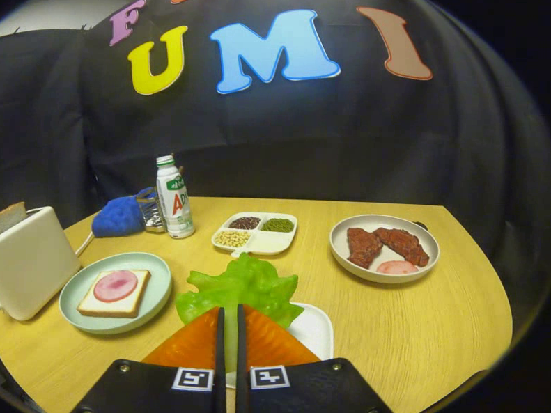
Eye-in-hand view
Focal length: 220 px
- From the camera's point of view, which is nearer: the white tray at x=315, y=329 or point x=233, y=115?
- The white tray at x=315, y=329 is in front.
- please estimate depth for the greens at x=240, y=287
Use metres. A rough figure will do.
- It's about 0.16 m away.
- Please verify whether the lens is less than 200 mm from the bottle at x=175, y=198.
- no
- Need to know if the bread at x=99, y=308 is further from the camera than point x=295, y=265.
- no
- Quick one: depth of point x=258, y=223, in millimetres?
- 483 mm, roughly.
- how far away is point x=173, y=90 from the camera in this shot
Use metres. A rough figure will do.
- Approximately 0.60 m.
